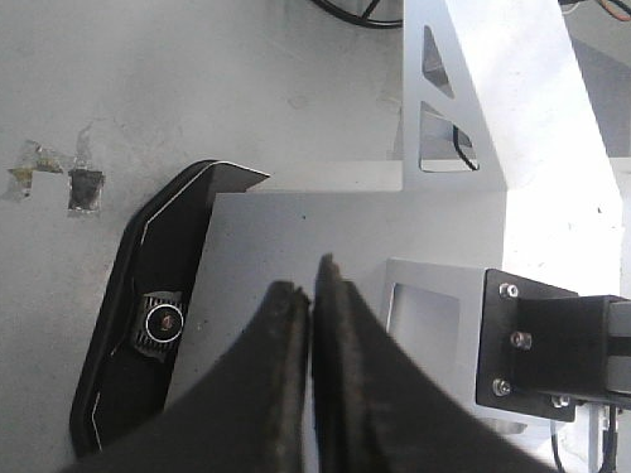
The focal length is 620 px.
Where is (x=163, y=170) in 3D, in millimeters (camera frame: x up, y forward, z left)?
(110, 1036, 256)

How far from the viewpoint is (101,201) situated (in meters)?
0.986

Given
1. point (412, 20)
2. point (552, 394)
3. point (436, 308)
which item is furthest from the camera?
point (436, 308)

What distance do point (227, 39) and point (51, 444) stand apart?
718 mm

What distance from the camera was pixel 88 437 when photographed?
874mm

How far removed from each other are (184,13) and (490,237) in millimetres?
807

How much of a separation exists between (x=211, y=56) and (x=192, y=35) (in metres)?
0.048

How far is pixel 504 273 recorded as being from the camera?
0.343 meters

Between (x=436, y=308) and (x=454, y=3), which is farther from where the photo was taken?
(x=436, y=308)

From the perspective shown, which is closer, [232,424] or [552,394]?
[232,424]

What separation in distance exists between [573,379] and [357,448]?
10.37 inches

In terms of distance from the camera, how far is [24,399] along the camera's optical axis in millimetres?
908

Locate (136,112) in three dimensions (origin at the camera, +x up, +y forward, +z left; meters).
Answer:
(0.207, 1.025, 0.299)

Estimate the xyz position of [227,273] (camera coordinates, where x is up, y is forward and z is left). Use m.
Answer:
(-0.046, 0.798, 0.112)

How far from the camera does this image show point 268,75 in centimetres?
114.5

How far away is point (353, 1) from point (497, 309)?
1.052 m

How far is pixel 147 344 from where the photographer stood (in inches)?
33.17

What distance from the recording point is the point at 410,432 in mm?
70

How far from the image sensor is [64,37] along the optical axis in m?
0.983

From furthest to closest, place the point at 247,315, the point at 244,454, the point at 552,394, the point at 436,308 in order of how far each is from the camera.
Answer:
the point at 247,315 > the point at 436,308 > the point at 552,394 > the point at 244,454

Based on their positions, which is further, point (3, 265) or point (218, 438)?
point (3, 265)

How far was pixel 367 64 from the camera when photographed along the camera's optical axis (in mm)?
1247

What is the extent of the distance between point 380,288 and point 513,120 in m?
0.196
